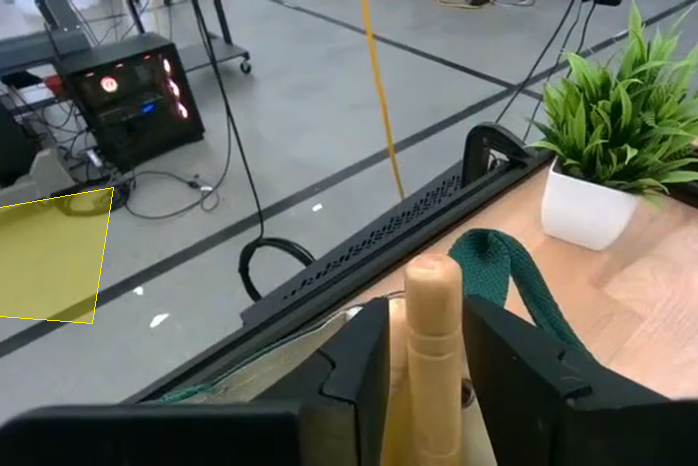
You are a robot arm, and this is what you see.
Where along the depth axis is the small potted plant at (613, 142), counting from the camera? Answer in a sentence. The camera is 28.0 cm from the small potted plant at (613, 142).
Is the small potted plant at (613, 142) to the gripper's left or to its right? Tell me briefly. Right!
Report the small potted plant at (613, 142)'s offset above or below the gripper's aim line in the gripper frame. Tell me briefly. Around 1.9 cm up, I think.
